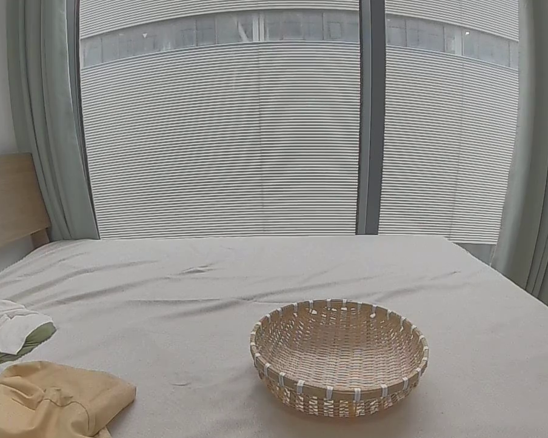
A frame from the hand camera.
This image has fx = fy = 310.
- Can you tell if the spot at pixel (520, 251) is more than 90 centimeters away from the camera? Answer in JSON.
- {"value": true}
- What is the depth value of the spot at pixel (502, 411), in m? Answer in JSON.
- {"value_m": 0.341}
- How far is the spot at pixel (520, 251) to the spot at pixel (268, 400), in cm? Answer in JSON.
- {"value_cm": 146.3}
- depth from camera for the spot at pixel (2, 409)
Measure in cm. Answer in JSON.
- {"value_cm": 28.1}
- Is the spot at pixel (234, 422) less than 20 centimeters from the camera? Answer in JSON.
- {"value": false}
